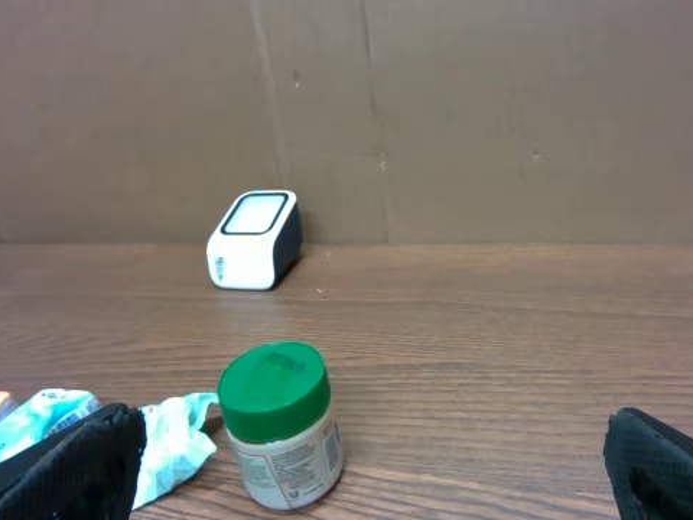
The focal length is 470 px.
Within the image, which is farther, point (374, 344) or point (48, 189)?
point (48, 189)

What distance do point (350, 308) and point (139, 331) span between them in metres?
0.23

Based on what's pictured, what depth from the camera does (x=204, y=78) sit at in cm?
65.0

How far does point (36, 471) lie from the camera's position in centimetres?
7.1

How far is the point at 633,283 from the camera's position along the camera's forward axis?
469 mm

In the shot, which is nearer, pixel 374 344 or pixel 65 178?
pixel 374 344

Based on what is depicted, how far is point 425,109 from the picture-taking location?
0.57 metres

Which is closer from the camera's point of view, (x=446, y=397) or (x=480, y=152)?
(x=446, y=397)

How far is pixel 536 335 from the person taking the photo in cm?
41.6

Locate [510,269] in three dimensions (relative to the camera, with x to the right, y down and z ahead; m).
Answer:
(0.194, 0.011, 0.538)

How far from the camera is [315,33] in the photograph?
0.57 meters

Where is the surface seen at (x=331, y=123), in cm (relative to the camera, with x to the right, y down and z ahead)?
(-1.8, -17.9, 61.6)

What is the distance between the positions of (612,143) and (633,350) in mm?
260

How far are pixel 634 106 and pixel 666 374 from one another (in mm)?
307

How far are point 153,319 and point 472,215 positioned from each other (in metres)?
0.41

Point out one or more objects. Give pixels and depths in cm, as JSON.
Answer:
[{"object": "green-lidded jar", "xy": [280, 425], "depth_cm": 26.3}]

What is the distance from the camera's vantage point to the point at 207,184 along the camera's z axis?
72.5 cm

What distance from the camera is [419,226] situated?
2.093ft
